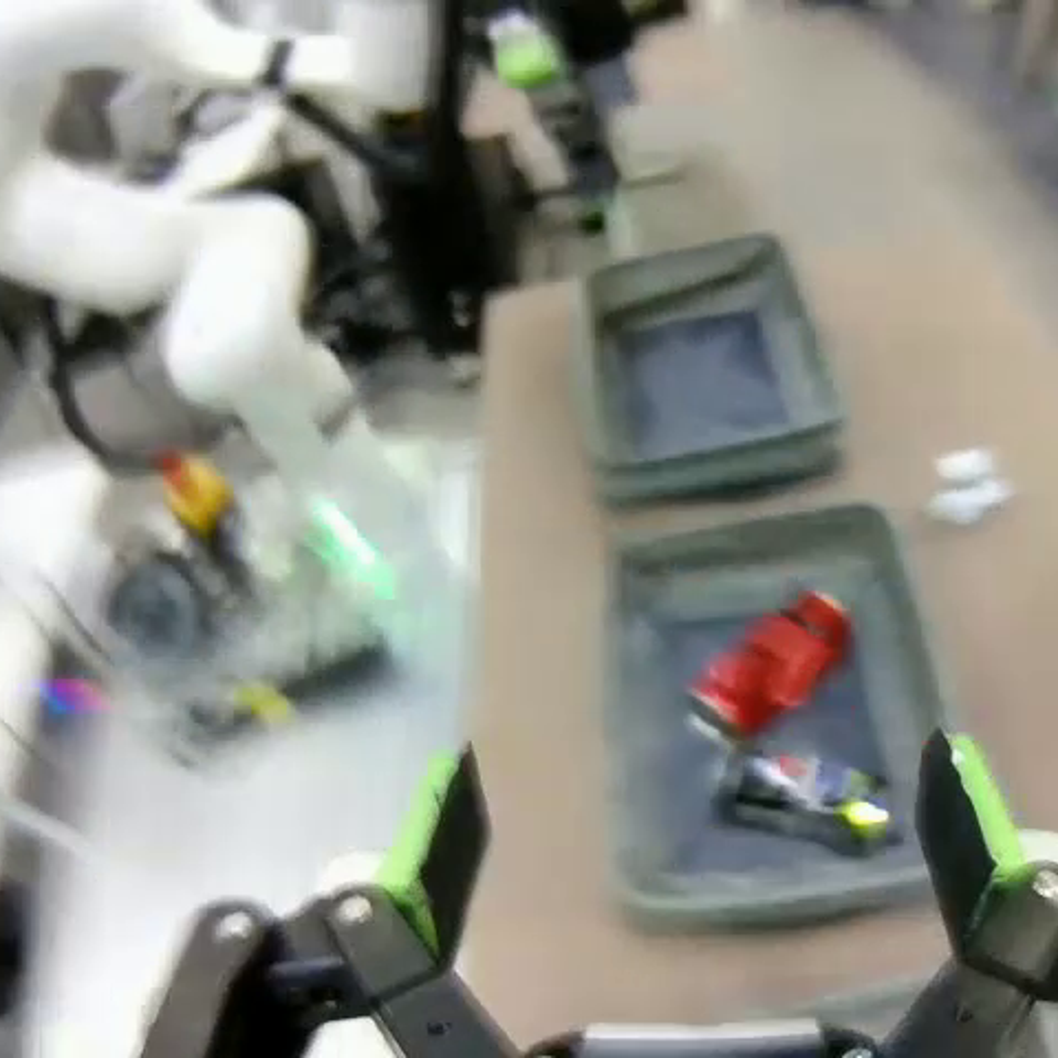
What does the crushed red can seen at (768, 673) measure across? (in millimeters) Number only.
65
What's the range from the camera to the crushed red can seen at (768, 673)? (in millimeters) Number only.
555
